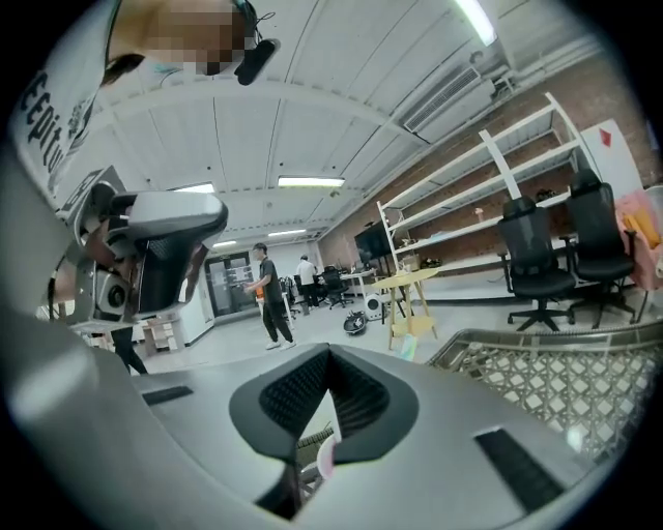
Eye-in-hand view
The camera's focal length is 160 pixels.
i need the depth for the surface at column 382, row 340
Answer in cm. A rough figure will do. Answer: 149 cm
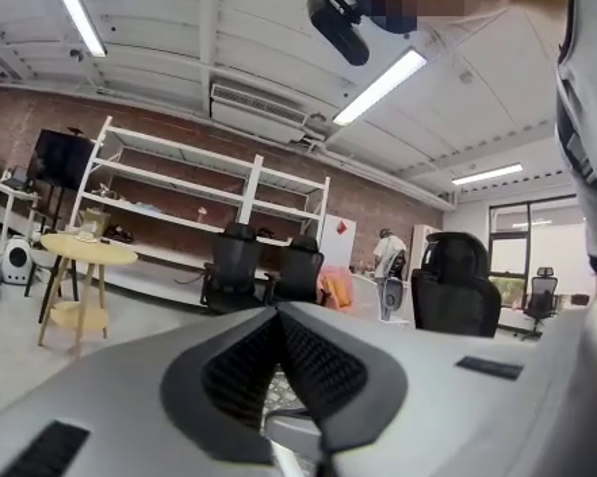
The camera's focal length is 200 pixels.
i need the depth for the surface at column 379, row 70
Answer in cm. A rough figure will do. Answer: 151 cm
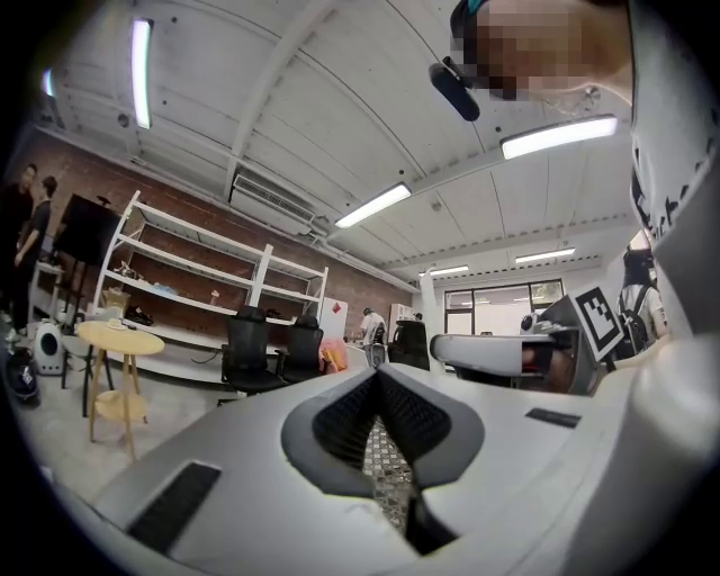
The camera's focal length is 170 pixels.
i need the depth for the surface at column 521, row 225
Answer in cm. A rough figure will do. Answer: 200 cm
